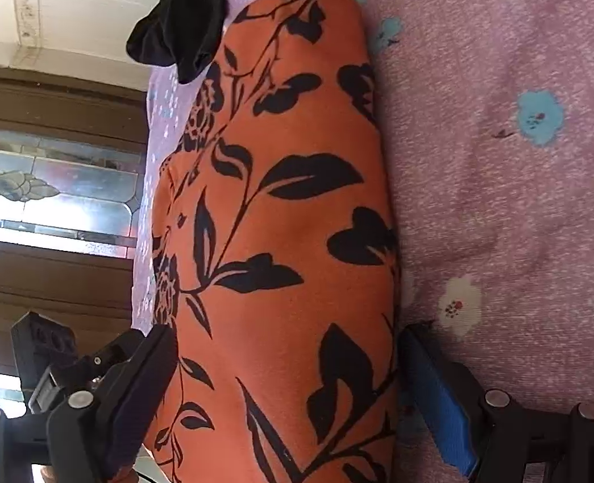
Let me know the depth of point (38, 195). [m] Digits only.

0.879

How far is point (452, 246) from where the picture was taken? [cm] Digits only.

10.8

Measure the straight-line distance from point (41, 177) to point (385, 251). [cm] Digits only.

116.6

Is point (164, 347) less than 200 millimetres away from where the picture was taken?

yes

